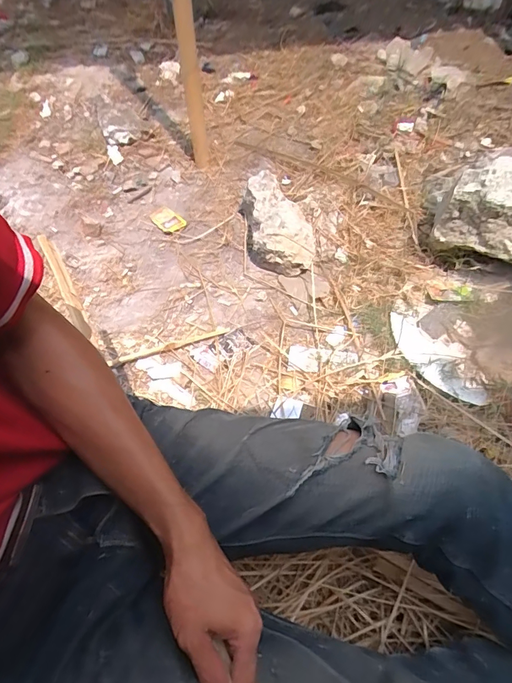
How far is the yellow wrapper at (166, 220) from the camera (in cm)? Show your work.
Endpoints: (156, 211), (179, 230)
Actual size ≈ 8.7 cm
Apparent size = sqrt((179 - 156)^2 + (230 - 211)^2) = 30 px
Focal length ≈ 400 px
Distance = focal length * actual size / apparent size = 400 * 8.7 / 30 = 116.0 cm
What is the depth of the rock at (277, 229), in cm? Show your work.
Endpoints: (248, 179), (308, 269)
Actual size ≈ 29.2 cm
Apparent size = sqrt((308 - 248)^2 + (269 - 179)^2) = 108 px
Distance = focal length * actual size / apparent size = 400 * 29.2 / 108 = 108.1 cm
